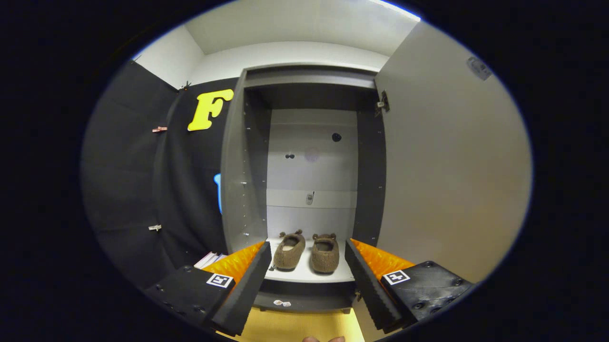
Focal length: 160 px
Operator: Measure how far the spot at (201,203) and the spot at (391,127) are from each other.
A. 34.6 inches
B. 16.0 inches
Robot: A
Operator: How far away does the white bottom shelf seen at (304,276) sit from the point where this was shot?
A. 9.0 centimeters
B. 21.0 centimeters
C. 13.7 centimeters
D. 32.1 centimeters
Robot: D
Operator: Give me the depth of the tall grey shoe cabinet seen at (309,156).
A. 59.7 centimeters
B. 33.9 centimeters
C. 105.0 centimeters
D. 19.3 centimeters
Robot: A
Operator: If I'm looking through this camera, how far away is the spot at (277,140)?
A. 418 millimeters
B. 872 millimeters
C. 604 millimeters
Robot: C
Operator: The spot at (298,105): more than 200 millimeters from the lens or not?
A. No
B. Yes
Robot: B
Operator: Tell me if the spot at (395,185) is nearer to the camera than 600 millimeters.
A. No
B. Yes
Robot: B
